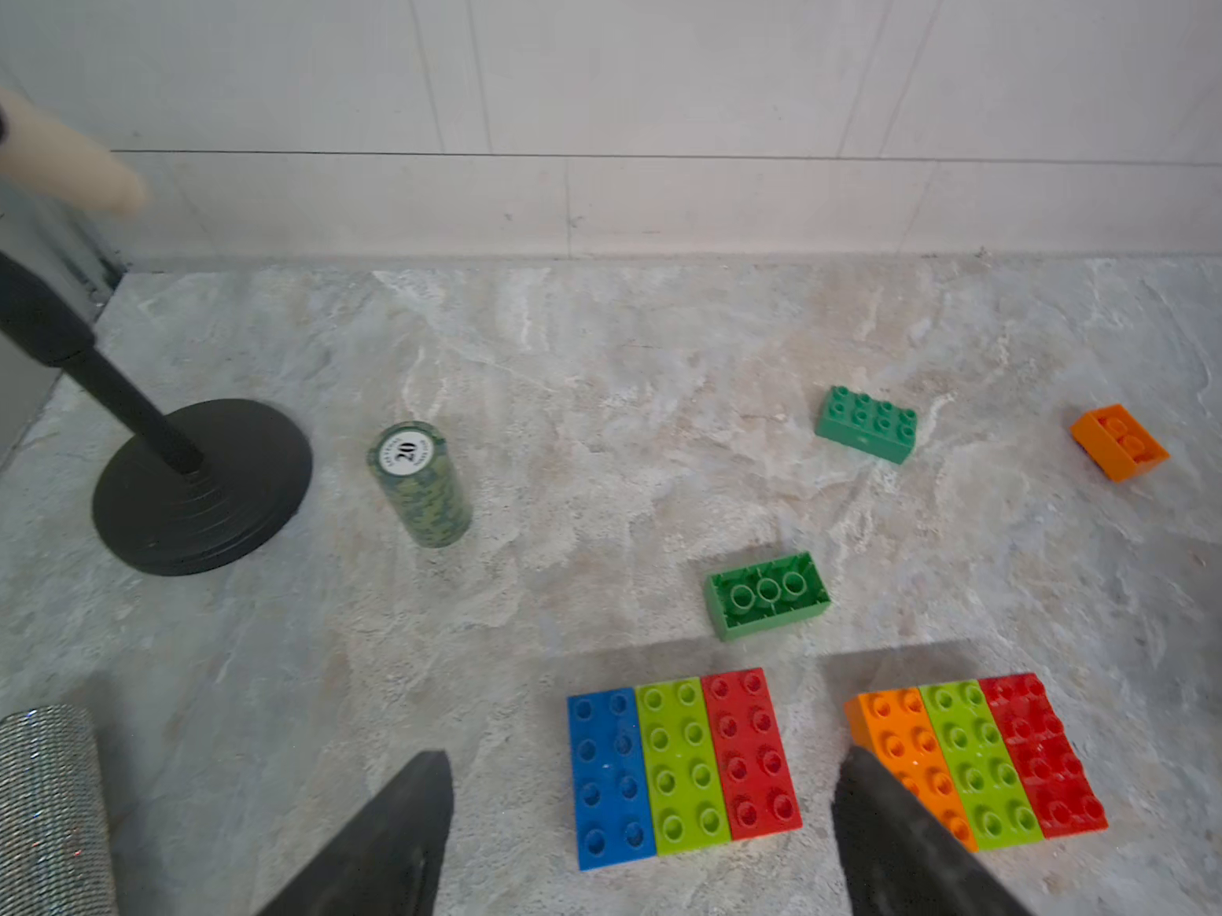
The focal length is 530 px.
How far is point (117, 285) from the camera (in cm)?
42.7
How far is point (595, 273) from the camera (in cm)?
45.9
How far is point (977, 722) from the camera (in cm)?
24.2
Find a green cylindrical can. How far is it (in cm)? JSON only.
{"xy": [418, 481], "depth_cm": 26.5}
